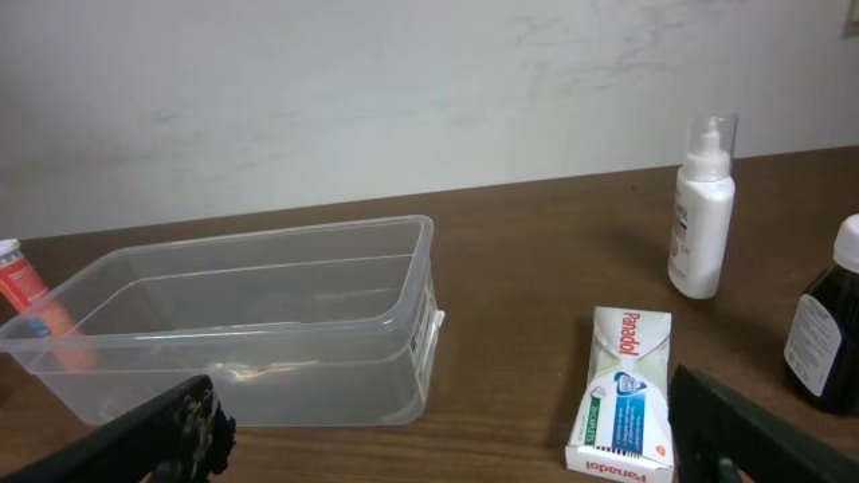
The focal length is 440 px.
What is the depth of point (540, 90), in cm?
55.9
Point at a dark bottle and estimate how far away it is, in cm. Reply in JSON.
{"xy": [822, 350], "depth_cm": 23.6}
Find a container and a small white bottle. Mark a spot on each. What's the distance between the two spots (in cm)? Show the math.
Container: at (290, 310), depth ≈ 40.8 cm
Small white bottle: at (705, 183), depth ≈ 30.4 cm
Difference across the image ≈ 34.1 cm
Depth difference = 40.8 − 30.4 = 10.4 cm
Total distance = √(difference across the image² + depth difference²) = √(34.1² + 10.4²) = 35.7 cm
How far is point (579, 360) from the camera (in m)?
0.315
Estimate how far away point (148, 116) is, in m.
0.663
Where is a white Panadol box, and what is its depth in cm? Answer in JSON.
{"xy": [619, 447], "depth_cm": 22.0}
